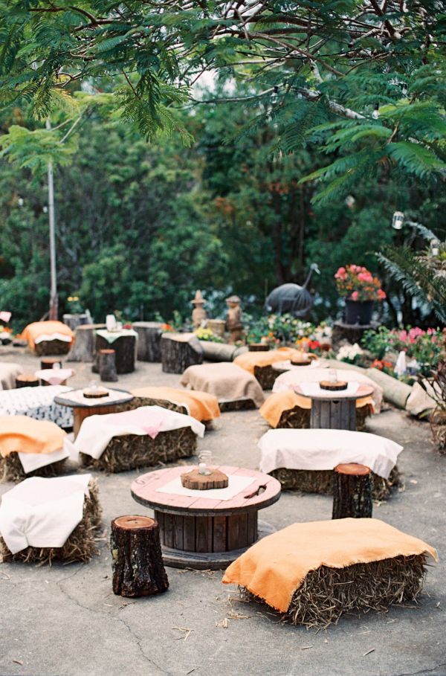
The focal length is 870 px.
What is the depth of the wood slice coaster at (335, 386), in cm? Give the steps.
Edges: (319, 385), (348, 385)
True size ≈ 35.1 cm
Apparent size = 348 − 319 = 29 px
Depth = focal length × true size ÷ apparent size = 870 × 35.1 ÷ 29 = 1053.0 cm
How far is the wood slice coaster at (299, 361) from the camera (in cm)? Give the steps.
Edges: (290, 362), (311, 361)
True size ≈ 32.9 cm
Apparent size = √((311 − 290)² + (362 − 361)²) = 21 px
Depth = focal length × true size ÷ apparent size = 870 × 32.9 ÷ 21 = 1363.0 cm
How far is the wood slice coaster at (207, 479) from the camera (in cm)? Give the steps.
Edges: (181, 479), (228, 479)
True size ≈ 39.5 cm
Apparent size = 228 − 181 = 47 px
Depth = focal length × true size ÷ apparent size = 870 × 39.5 ÷ 47 = 731.2 cm
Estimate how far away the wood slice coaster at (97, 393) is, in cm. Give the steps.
Edges: (82, 394), (109, 392)
True size ≈ 32.4 cm
Apparent size = √((109 − 82)² + (394 − 392)²) = 27 px
Depth = focal length × true size ÷ apparent size = 870 × 32.4 ÷ 27 = 1044.0 cm
